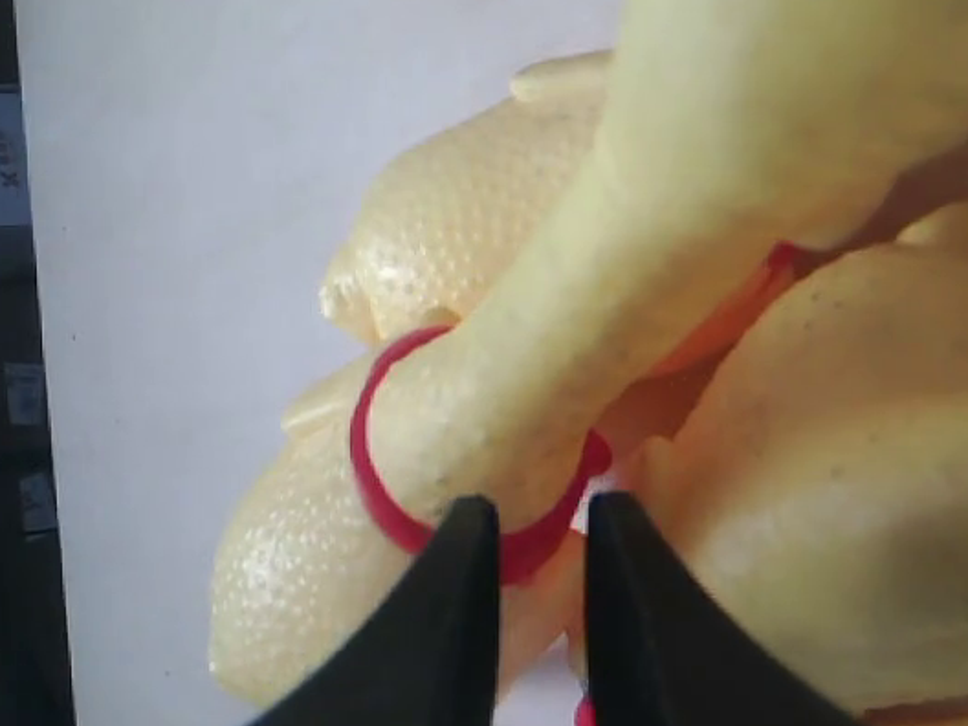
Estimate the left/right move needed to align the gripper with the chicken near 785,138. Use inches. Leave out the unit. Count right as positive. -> +0.9
